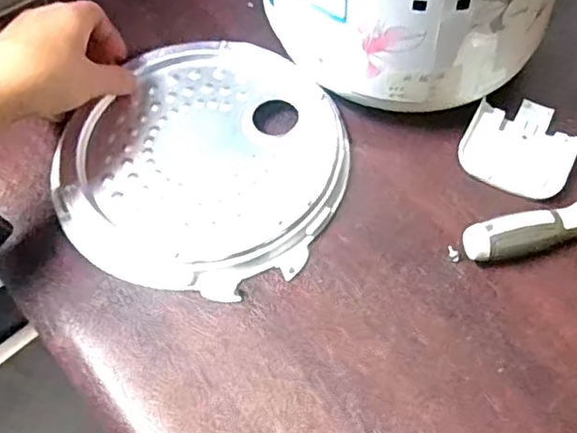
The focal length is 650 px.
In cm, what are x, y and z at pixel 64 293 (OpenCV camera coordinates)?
(-13.8, 4.8, 42.2)

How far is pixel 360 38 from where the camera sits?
411 millimetres

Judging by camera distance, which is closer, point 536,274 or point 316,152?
point 536,274

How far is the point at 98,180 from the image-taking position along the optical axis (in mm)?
450

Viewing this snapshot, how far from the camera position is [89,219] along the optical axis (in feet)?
1.44

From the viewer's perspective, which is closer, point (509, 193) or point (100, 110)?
point (509, 193)

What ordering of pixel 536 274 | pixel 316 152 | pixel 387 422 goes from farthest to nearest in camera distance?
1. pixel 316 152
2. pixel 536 274
3. pixel 387 422

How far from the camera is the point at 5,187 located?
47.0 cm

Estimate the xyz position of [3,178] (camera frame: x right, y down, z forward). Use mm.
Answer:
(-195, -26, 473)

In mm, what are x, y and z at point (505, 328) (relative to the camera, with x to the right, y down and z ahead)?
(134, 70, 385)

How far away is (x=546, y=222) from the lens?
398mm

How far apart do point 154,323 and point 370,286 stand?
0.444 feet

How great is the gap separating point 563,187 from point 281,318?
21.1 cm

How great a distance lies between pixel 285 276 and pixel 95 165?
15.2cm

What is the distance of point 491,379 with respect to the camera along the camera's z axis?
0.37 metres

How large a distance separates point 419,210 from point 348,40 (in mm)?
121

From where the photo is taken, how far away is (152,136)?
468 mm

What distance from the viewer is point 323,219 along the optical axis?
0.43 metres

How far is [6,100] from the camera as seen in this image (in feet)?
1.27

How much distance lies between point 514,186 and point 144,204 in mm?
250

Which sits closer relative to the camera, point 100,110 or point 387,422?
point 387,422

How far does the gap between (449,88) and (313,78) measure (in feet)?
0.34

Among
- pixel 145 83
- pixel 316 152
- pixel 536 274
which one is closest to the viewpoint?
pixel 536 274
